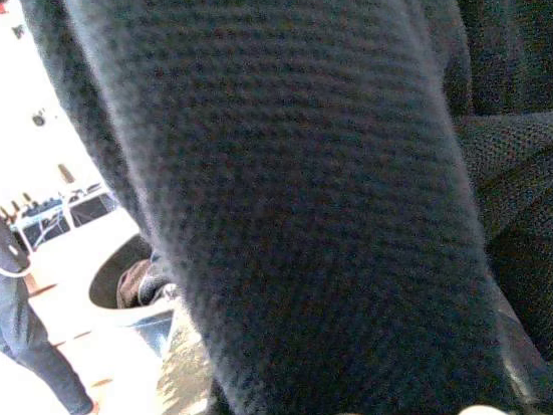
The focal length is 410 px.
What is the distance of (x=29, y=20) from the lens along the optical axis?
0.062 metres

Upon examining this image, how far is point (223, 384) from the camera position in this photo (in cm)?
6.3

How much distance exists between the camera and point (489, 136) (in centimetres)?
7.6

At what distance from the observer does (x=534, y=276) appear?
0.093 meters

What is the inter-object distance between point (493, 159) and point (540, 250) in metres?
0.031

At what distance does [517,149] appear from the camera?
76 millimetres

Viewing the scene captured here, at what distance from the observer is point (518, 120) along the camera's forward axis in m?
0.077

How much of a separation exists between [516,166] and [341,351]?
0.051 metres

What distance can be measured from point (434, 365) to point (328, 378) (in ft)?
0.052

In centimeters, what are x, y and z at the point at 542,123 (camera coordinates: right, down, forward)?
(5.0, -1.6, 7.6)

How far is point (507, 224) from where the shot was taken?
0.279ft

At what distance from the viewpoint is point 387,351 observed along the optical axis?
2.35 inches

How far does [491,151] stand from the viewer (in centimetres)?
7.6

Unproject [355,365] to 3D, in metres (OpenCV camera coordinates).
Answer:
(0.012, 0.023, 0.060)

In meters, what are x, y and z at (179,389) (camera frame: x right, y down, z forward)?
(-0.015, 0.029, 0.067)
